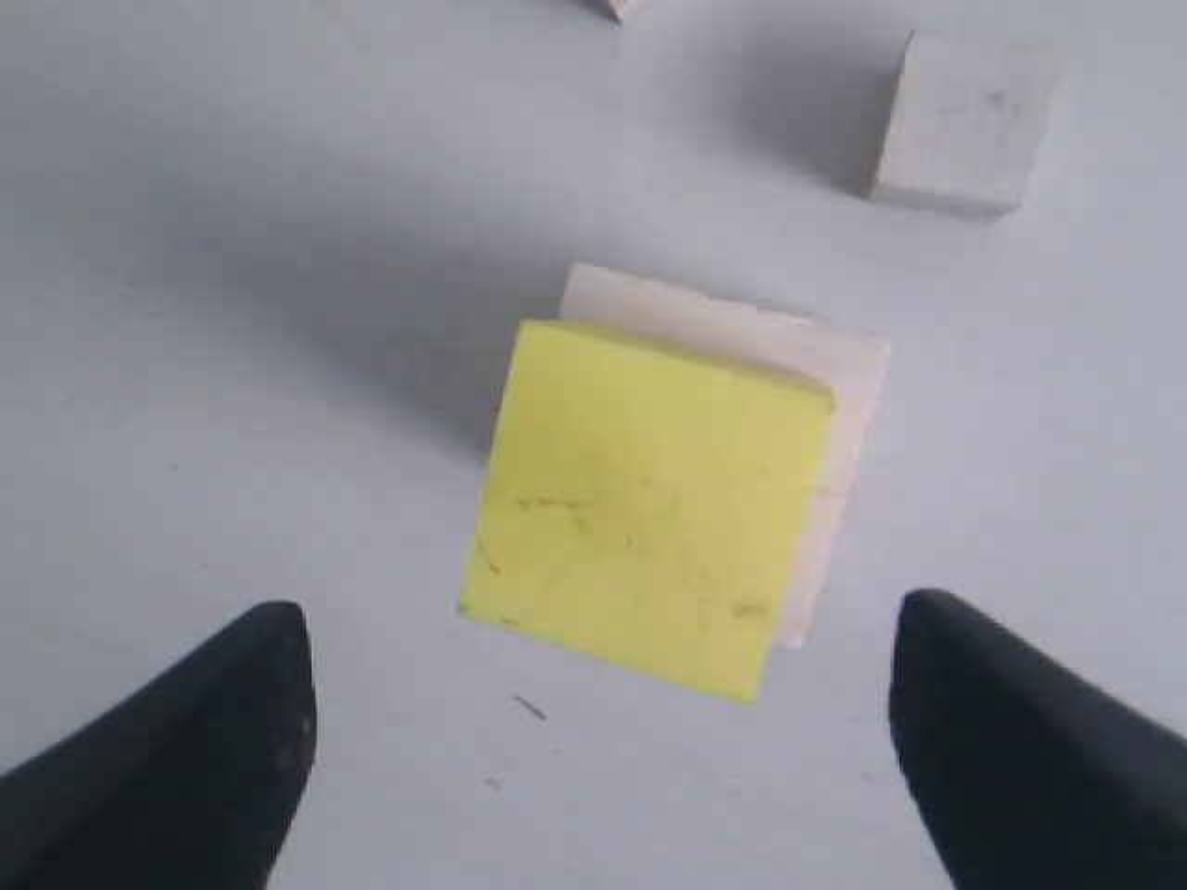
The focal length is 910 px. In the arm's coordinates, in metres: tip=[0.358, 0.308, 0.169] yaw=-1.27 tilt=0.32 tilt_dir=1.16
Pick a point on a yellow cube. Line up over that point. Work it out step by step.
Yellow cube: at (653, 477)
Going straight down, the gripper lands at: (662, 551)
Offset right in the image ≈ -0.002 m
Offset up in the image ≈ 0.014 m
Image right, in the arm's axes = (cos(yaw), sin(yaw)) = (cos(-1.27), sin(-1.27)) = (0.296, -0.955)
Image up, in the arm's axes = (-sin(yaw), cos(yaw)) = (0.955, 0.296)
Move = offset right · image right + offset up · image up = -0.002 · (0.296, -0.955) + 0.014 · (0.955, 0.296) = (0.013, 0.006) m
Goal = tip + move = (0.358, 0.308) + (0.013, 0.006) = (0.371, 0.314) m
Length of the move = √(0.013² + 0.006²) = 0.014 m
Lined up before the move (within 0.02 m)? 0.014 < 0.02, so yes
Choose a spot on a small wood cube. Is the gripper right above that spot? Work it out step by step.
Small wood cube: at (967, 128)
Going straight down, the gripper lands at: (662, 551)
Offset right in the image ≈ 0.063 m
Offset up in the image ≈ 0.091 m
Image right, in the arm's axes = (cos(yaw), sin(yaw)) = (cos(-1.27), sin(-1.27)) = (0.296, -0.955)
Image up, in the arm's axes = (-sin(yaw), cos(yaw)) = (0.955, 0.296)
Move = offset right · image right + offset up · image up = 0.063 · (0.296, -0.955) + 0.091 · (0.955, 0.296) = (0.106, -0.033) m
Goal = tip + move = (0.358, 0.308) + (0.106, -0.033) = (0.464, 0.275) m
Length of the move = √(0.106² + (-0.033)²) = 0.111 m
Lined up (within 0.02 m)? 0.111 ≥ 0.02, so no
